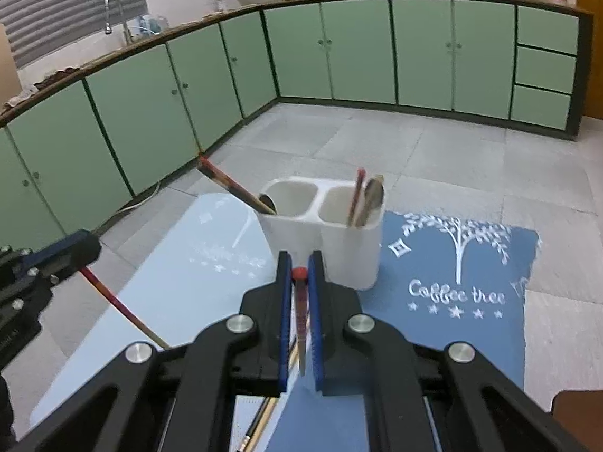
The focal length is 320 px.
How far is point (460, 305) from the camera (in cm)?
35.3
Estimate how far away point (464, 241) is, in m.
0.433
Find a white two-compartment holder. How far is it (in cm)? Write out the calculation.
Location: (311, 217)
Opposite edges: (261, 225), (380, 238)
Size in the image = sqrt((380 - 261)^2 + (238 - 225)^2) = 120 px
Real size ≈ 14.1 cm
Distance from the camera = focal length * real size / size in the image = 320 * 14.1 / 120 = 37.6 cm
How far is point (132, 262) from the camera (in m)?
1.247
